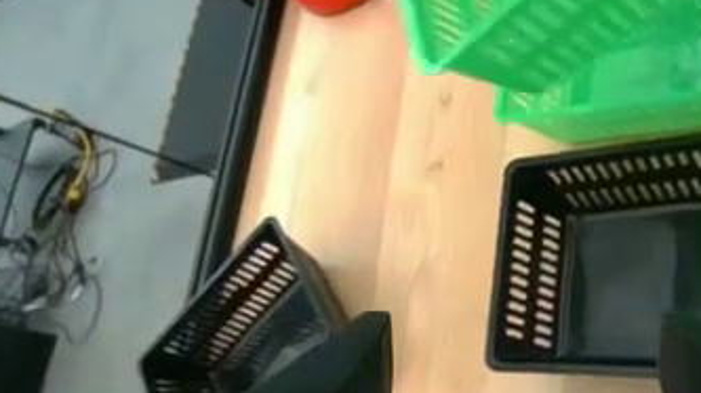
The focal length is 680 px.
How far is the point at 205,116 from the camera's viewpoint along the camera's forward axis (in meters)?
2.48

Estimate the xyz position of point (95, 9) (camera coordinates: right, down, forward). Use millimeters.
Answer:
(-1175, -881, 3493)

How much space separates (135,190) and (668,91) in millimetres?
2396

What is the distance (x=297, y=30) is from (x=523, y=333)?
0.41 meters

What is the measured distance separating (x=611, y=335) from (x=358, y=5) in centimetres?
38.0

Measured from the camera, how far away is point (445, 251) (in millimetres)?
445

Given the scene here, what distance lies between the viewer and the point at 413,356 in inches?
17.04

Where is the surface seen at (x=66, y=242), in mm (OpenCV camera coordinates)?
(-1053, 180, 2782)

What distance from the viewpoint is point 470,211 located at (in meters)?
0.44

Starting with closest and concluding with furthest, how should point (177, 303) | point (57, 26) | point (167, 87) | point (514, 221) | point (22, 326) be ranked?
point (514, 221) < point (177, 303) < point (22, 326) < point (167, 87) < point (57, 26)

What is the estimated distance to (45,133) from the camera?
10.459ft

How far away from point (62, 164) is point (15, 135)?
284 millimetres

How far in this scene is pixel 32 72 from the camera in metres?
3.73

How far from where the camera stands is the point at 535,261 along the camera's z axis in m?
0.36

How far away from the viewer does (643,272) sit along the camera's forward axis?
0.34 metres

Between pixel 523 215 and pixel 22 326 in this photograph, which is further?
pixel 22 326

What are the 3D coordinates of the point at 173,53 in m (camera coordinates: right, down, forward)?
(-0.663, -0.550, 2.807)

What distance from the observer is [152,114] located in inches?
107.12

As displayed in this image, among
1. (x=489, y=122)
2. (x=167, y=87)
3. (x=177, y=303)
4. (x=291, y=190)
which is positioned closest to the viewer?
(x=489, y=122)

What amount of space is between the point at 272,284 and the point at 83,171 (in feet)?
8.51

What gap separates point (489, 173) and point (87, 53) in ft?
10.66

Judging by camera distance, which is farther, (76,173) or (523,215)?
(76,173)

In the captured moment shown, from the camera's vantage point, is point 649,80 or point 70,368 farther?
point 70,368
